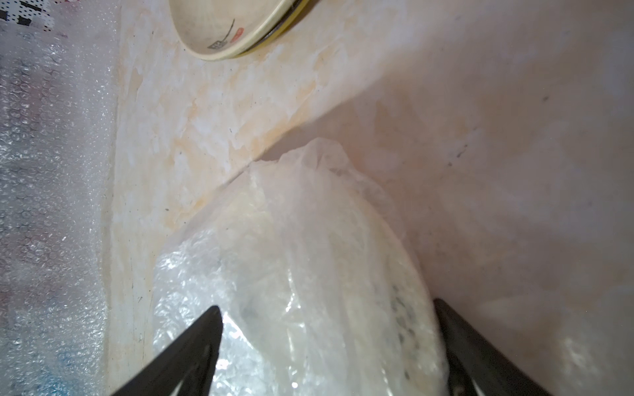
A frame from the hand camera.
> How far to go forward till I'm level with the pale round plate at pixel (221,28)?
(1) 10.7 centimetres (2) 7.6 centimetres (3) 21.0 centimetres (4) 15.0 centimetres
1
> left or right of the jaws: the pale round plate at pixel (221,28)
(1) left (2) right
1
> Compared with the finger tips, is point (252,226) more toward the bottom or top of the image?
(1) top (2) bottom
1
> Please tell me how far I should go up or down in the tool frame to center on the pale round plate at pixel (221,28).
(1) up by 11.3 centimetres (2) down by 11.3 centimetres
1
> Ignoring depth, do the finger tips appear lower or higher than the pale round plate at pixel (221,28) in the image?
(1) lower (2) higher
1
